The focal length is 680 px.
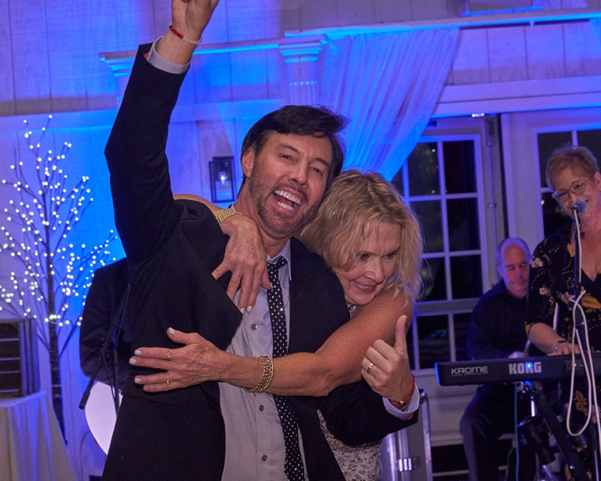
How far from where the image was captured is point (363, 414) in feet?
5.57

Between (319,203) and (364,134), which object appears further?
(364,134)

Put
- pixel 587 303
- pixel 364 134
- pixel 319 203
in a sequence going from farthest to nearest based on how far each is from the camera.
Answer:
pixel 364 134 > pixel 587 303 > pixel 319 203

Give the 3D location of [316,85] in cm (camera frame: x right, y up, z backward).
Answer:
(12, 114, -497)

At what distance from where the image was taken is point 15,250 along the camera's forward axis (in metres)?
5.09

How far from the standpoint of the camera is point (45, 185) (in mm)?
5109

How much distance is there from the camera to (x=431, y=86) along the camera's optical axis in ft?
16.5

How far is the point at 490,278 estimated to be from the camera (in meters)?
5.28

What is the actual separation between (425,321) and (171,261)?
411 centimetres

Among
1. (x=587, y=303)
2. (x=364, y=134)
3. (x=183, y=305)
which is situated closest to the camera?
(x=183, y=305)

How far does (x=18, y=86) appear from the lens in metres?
5.27

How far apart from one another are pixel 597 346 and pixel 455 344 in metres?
2.45

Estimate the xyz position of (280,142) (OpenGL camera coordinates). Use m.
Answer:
(-0.05, 0.26, -1.77)

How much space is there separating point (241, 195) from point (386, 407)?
690mm

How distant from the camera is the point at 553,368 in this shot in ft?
8.76

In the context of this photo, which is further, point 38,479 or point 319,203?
point 38,479

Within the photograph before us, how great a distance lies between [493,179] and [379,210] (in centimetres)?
364

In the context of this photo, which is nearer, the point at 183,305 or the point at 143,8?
the point at 183,305

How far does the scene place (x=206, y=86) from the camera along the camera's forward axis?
511 cm

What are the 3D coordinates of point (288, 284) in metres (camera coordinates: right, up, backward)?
(-0.03, -0.11, -1.75)

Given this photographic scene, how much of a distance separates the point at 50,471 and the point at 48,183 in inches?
85.6

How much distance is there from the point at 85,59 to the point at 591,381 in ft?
14.1

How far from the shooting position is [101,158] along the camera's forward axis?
5.15 metres
